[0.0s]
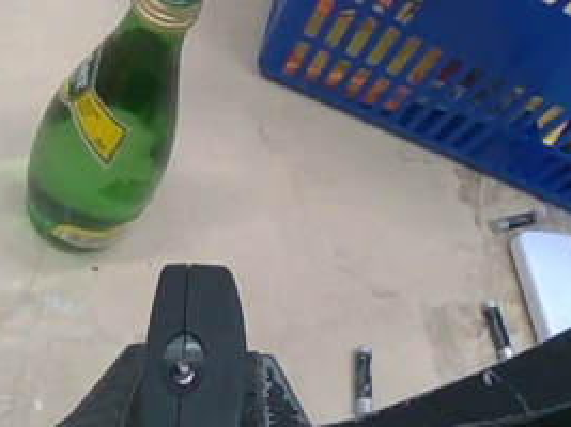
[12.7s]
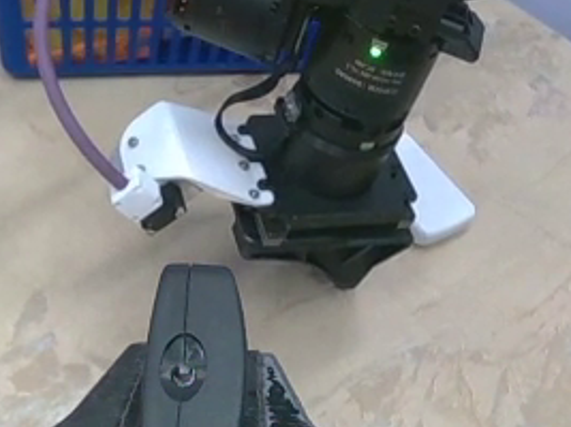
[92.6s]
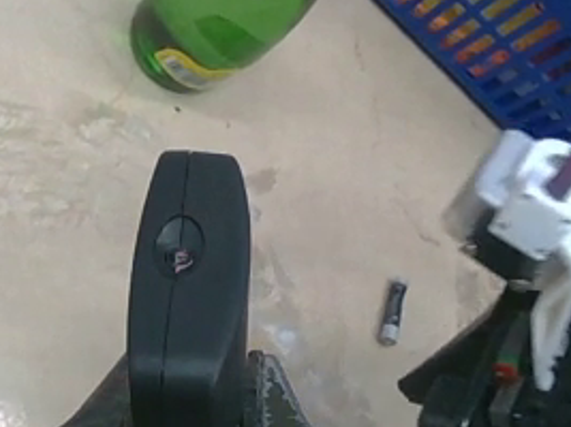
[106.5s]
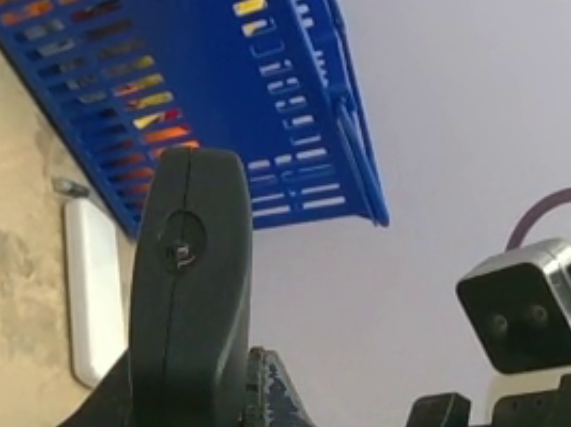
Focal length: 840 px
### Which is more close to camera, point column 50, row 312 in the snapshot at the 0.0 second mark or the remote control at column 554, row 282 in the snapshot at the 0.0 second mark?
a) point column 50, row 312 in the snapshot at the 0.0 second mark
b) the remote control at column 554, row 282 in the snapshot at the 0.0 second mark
a) point column 50, row 312 in the snapshot at the 0.0 second mark

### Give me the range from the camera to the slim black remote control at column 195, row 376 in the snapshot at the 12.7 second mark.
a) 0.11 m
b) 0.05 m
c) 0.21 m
a) 0.11 m

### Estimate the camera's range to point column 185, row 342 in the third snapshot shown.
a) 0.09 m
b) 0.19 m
a) 0.09 m

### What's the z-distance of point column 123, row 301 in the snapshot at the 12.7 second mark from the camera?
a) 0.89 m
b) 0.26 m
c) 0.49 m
c) 0.49 m

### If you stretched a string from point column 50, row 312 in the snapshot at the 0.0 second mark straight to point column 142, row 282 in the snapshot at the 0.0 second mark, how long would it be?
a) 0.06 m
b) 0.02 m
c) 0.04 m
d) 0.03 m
a) 0.06 m

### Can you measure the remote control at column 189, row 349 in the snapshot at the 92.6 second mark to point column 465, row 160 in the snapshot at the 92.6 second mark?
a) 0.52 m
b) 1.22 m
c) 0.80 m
a) 0.52 m

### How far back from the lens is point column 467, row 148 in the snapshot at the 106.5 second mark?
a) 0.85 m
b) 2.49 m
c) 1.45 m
a) 0.85 m

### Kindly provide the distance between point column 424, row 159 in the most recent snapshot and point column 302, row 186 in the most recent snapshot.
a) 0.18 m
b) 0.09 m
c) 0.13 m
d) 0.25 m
d) 0.25 m

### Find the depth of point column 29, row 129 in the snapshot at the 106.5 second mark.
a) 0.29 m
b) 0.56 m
b) 0.56 m

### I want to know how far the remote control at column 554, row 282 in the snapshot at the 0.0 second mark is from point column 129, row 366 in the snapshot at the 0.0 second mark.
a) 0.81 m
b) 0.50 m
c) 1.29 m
b) 0.50 m

